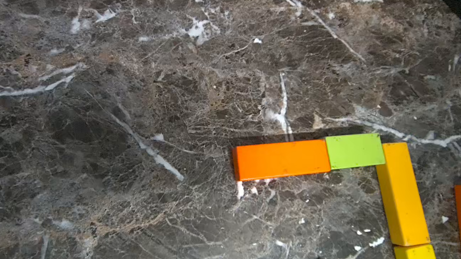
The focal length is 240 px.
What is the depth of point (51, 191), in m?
0.195
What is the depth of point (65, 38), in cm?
22.3
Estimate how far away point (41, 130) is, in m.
0.203
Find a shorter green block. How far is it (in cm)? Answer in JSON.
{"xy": [354, 149], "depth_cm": 23.1}
